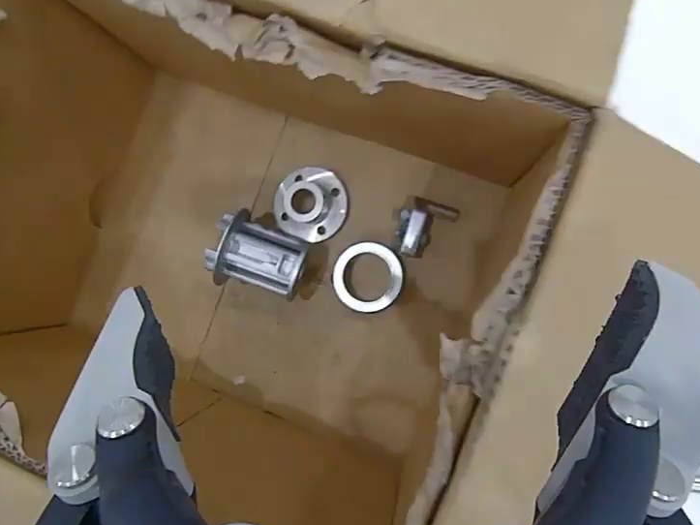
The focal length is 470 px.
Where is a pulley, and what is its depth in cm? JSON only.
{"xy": [257, 259], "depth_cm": 30.9}
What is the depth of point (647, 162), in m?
0.182
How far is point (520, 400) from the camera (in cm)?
18.0
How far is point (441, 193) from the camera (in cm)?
33.4
